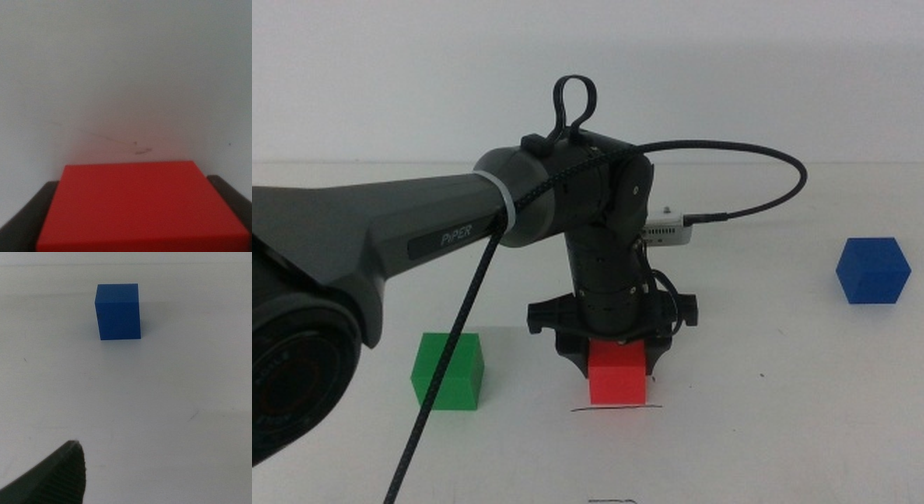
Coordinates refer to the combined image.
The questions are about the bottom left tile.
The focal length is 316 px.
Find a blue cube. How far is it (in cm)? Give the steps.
Location: (119, 311)
Endpoints: (116, 284), (118, 339)
Size in pixels = √((118 - 116)² + (339 - 284)²) = 55 px
Actual size ≈ 7.0 cm
Distance = focal length × actual size / size in pixels = 316 × 7.0 / 55 = 40.2 cm
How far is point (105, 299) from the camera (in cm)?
37.2
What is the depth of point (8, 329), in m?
0.415
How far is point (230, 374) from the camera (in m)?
0.340
